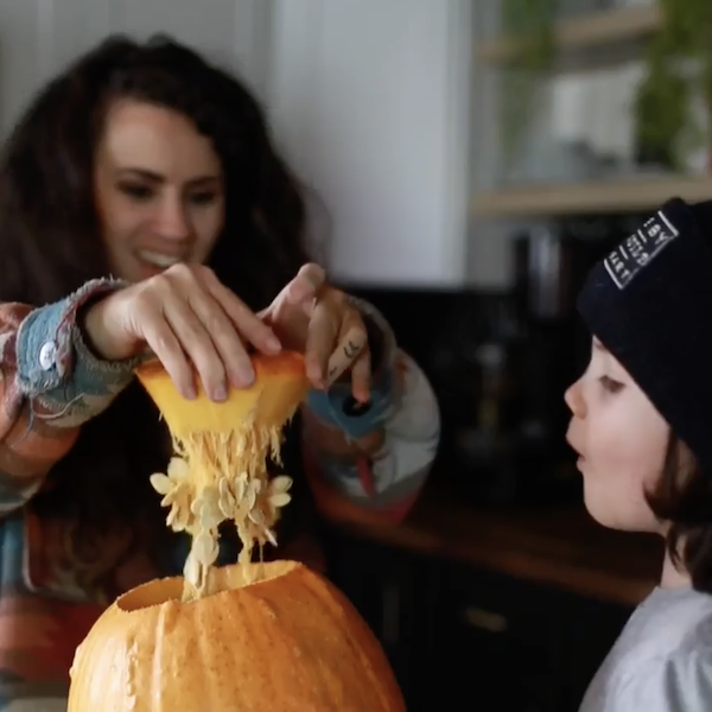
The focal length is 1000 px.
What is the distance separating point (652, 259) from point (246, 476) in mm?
303

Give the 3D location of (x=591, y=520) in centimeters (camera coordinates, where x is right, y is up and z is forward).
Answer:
(41, -29, 175)

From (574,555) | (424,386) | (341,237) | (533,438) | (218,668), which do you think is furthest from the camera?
(341,237)

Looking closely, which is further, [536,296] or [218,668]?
[536,296]

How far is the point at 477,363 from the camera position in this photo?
6.34 ft

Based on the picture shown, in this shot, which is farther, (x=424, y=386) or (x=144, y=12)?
(x=144, y=12)

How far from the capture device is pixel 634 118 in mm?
1774

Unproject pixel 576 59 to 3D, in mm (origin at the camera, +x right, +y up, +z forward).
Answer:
(415, 558, 1883)

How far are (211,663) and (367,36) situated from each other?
178 centimetres

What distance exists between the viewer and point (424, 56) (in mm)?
2010

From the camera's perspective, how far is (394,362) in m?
0.85

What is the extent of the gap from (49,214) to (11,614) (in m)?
0.38

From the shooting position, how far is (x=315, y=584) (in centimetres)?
61

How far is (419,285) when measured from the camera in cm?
206

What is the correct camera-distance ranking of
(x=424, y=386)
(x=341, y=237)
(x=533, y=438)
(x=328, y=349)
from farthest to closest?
(x=341, y=237) → (x=533, y=438) → (x=424, y=386) → (x=328, y=349)

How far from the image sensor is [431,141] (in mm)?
2010

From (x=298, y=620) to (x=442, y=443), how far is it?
143 centimetres

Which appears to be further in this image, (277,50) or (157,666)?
(277,50)

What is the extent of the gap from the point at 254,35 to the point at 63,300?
1.81m

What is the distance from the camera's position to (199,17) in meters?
2.21

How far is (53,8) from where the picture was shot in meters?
2.00

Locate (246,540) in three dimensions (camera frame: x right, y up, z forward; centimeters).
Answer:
(-7, -11, 60)

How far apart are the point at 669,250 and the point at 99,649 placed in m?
0.44
